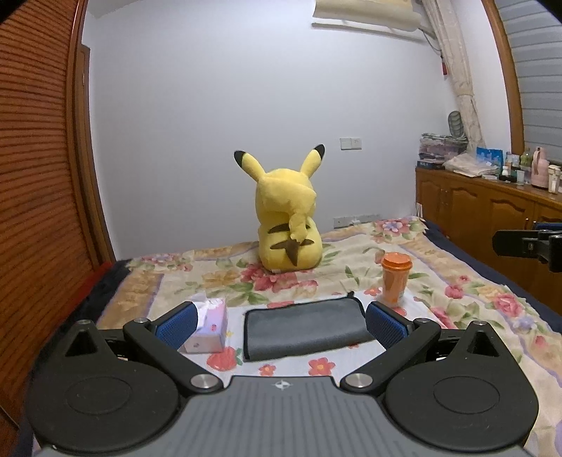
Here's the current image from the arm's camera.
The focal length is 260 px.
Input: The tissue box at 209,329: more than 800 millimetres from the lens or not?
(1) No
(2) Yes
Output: 1
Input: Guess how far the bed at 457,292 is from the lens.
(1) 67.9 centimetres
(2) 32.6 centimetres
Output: 1
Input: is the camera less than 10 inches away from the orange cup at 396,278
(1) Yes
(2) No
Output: 2
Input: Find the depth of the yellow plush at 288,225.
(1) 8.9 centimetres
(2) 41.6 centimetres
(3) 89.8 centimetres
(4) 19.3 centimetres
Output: 3
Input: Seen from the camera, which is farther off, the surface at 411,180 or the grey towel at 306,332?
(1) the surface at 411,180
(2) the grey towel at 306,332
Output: 1
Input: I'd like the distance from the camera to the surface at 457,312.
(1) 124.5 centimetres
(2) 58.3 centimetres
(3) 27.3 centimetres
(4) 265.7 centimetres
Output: 2
